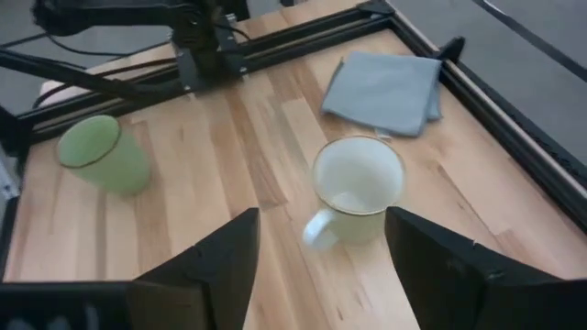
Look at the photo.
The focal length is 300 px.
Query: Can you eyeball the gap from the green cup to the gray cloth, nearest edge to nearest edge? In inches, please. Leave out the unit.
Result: 10.8
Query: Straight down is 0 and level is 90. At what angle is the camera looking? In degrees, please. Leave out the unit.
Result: 33
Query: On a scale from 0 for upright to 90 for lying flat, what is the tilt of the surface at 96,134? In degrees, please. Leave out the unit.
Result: 79
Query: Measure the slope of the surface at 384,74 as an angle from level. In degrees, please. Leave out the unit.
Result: 5
